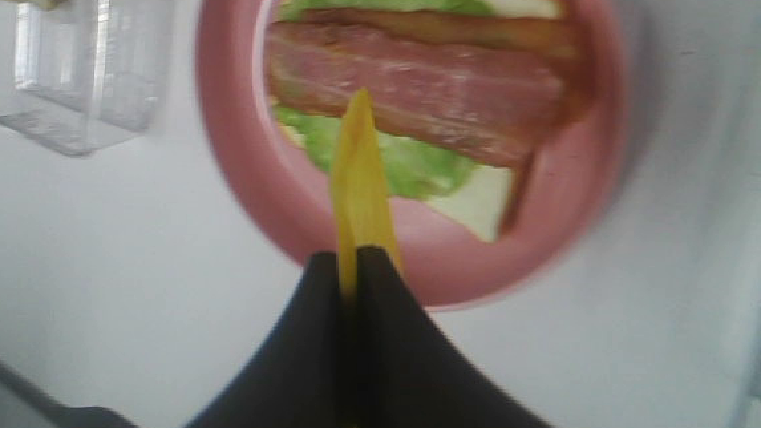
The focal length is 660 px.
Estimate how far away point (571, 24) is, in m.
0.267
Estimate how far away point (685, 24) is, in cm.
26.6
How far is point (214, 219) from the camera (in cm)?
39.0
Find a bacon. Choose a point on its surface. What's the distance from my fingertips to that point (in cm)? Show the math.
Where the fingertips would meet: at (336, 296), depth ≈ 12.0 cm
Bacon: at (488, 104), depth ≈ 26.8 cm
Forward = object depth - fingertip depth = 26.8 - 12.0 = 14.8 cm
Right of the fingertips ≈ 6.1 cm
Down from the fingertips ≈ -3.9 cm
Total distance = sqrt(forward^2 + right^2 + down^2) = sqrt(14.8^2 + 6.1^2 + (-3.9)^2) = 16.5 cm
